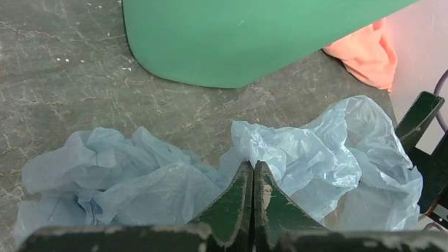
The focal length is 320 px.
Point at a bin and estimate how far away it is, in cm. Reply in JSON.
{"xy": [250, 12], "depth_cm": 24.6}
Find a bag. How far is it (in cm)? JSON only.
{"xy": [323, 148], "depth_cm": 19.3}
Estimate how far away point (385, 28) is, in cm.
81.1
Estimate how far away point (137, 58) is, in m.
0.34
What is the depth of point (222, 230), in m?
0.07
